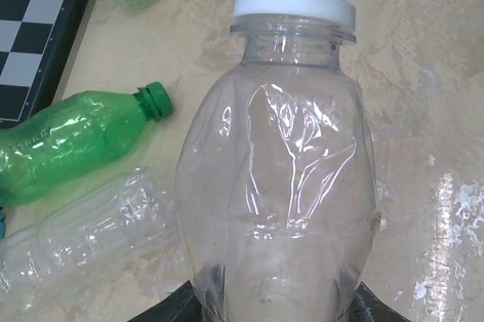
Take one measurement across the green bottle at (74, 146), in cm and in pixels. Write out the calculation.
Physical size: about 6.0 cm
Edges: (55, 103), (87, 173)
Size in pixels = sqrt((87 - 55)^2 + (173 - 103)^2) = 77 px
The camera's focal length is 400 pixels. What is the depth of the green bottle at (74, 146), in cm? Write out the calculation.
Distance = focal length * physical size / size in pixels = 400 * 6.0 / 77 = 31.2 cm
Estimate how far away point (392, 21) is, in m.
0.375
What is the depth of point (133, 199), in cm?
28.8
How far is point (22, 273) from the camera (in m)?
0.288
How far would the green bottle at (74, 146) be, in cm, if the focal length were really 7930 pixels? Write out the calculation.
Distance = focal length * physical size / size in pixels = 7930 * 6.0 / 77 = 617.9 cm
